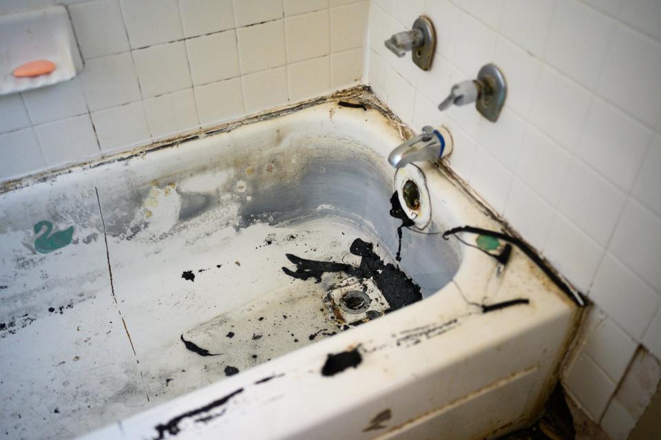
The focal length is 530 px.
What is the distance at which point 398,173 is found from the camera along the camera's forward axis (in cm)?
143

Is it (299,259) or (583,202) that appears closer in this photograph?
(583,202)

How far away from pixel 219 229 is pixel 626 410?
3.84 feet

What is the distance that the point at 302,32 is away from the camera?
148cm

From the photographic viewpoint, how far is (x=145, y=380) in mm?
1405

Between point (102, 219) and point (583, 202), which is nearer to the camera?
point (583, 202)

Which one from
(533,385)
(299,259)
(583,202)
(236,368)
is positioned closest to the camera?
(583,202)

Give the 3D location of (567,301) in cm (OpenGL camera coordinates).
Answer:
(47, -16, -104)

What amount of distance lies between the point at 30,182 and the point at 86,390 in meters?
0.56

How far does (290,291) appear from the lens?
160cm

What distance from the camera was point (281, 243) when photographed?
1706 mm

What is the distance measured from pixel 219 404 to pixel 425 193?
724 millimetres

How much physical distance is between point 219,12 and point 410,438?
110 centimetres

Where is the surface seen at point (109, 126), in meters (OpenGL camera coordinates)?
(-0.59, 0.25, -1.39)

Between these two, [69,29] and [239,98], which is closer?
[69,29]

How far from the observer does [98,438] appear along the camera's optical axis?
2.76 ft

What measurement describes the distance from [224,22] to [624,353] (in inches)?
46.7

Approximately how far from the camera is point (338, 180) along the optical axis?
1693 mm

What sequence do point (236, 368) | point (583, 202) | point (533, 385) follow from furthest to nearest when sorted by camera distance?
point (236, 368) → point (533, 385) → point (583, 202)

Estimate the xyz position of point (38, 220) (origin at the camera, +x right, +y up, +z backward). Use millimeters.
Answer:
(-777, -2, -1399)

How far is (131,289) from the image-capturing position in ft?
5.18

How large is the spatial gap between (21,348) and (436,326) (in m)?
1.15

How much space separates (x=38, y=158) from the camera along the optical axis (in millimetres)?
1360
